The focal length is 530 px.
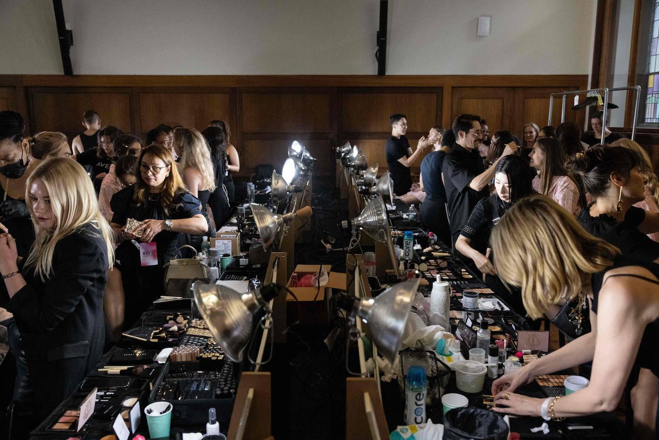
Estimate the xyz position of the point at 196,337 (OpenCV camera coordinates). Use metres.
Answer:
(-0.62, 0.55, 2.51)

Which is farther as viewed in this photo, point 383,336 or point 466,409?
point 466,409

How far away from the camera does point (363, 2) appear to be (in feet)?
28.4

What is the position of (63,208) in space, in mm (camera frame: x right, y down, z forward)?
(-1131, -50, 2268)

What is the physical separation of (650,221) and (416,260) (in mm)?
1543

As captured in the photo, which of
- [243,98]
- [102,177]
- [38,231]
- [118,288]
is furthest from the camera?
[243,98]

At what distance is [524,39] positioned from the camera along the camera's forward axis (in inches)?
344

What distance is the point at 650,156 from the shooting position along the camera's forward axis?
6.91 m

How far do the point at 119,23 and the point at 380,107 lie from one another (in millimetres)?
4490

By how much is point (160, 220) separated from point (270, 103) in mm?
6118

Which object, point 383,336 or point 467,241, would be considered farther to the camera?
point 467,241

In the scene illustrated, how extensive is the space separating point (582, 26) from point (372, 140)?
3.84 meters

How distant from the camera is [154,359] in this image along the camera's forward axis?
239 cm

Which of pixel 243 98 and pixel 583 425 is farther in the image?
pixel 243 98

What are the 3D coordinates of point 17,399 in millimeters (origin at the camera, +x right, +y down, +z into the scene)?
(-1352, 777, 2318)

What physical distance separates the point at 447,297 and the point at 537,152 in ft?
5.34

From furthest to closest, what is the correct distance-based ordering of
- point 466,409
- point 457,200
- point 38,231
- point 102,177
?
point 102,177
point 457,200
point 38,231
point 466,409

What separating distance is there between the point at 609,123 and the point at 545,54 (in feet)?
5.23

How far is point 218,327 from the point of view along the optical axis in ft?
4.46

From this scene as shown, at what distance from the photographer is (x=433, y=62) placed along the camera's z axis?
29.0ft

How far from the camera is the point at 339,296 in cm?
143

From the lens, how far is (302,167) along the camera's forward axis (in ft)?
19.5

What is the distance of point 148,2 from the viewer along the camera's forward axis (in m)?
8.69
